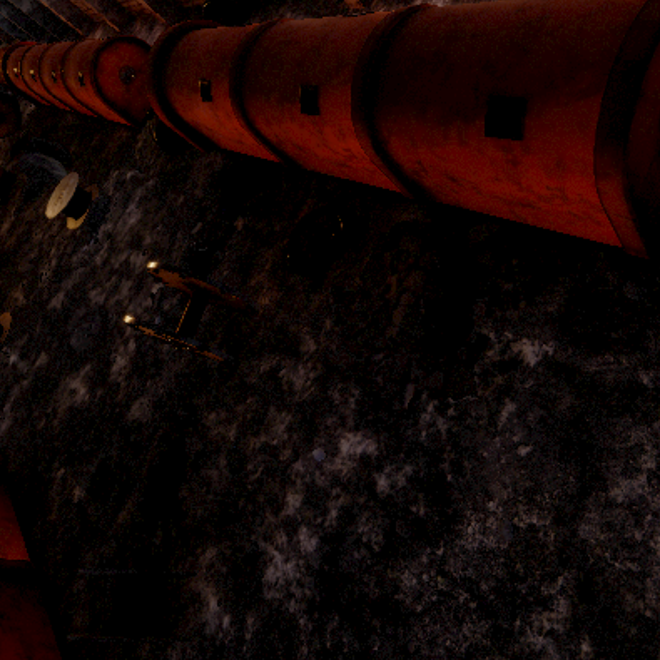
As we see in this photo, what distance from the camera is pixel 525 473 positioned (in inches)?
235

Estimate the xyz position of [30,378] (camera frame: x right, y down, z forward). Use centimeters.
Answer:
(-758, 118, 1301)

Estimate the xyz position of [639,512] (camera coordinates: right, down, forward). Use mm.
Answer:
(2672, 1535, 5356)

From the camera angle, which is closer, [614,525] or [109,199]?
[614,525]

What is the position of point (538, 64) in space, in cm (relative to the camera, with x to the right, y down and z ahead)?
(190, -246, 485)

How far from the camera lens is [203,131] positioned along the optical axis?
1080cm

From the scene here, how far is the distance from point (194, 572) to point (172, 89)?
8593 millimetres

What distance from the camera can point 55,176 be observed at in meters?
17.0

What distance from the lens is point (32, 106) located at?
2336 cm

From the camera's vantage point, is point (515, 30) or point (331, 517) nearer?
point (515, 30)

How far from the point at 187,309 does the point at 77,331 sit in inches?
227

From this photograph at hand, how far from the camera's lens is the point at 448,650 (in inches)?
231

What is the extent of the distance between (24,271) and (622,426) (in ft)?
54.5

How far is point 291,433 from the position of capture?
7765 mm

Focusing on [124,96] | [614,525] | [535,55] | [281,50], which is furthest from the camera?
[124,96]

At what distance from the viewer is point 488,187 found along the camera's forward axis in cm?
621

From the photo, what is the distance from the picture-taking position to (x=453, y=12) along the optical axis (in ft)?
18.9

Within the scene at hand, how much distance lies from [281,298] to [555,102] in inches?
203

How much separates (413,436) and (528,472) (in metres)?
1.31

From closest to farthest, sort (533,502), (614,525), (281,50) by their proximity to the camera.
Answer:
(614,525) < (533,502) < (281,50)

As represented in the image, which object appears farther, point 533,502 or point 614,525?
point 533,502

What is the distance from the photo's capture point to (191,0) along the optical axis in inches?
605

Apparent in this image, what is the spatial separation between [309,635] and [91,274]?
10.0 meters
